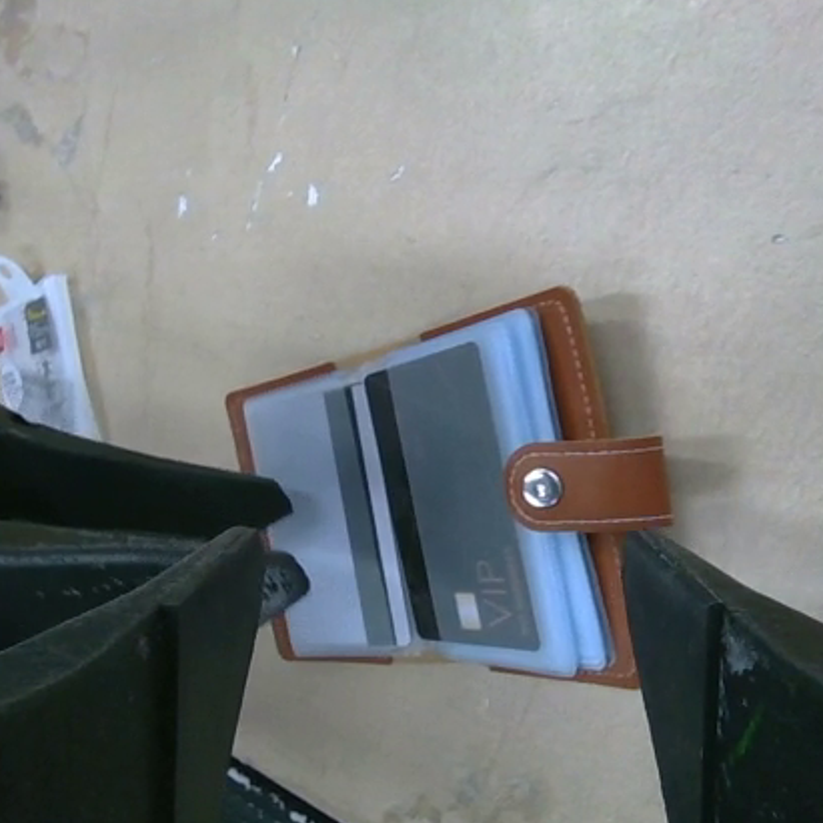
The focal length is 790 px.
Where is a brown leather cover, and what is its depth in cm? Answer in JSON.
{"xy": [609, 479], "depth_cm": 18.1}
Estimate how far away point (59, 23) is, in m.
0.336
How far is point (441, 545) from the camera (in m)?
0.234
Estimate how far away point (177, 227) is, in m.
0.309
